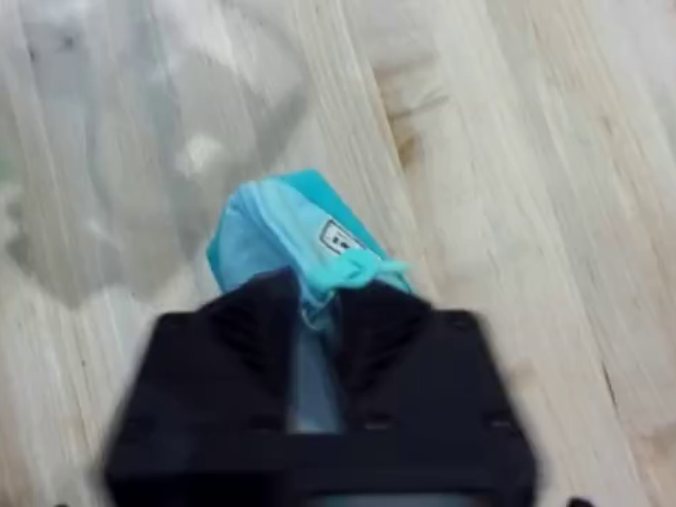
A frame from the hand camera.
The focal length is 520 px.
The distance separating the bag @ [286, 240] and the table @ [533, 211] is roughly 213 mm.
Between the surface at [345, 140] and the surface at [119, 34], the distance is 176 mm.
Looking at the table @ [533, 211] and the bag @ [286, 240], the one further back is the table.
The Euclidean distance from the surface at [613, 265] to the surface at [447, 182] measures 124 mm.
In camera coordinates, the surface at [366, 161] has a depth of 354 mm.
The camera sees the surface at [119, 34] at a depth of 353 mm.
